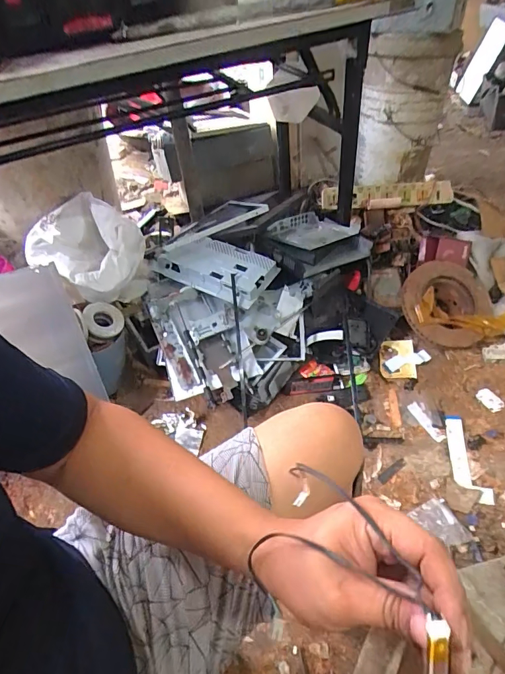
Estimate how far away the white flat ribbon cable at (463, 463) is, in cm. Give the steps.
Edge pixels: (446, 417), (486, 505)
Real size ≈ 21.7 cm
Size in pixels = √((486 − 446)² + (505 − 417)²) = 97 px
Focal length ≈ 420 px
Depth = focal length × real size / size in pixels = 420 × 21.7 / 97 = 94.0 cm
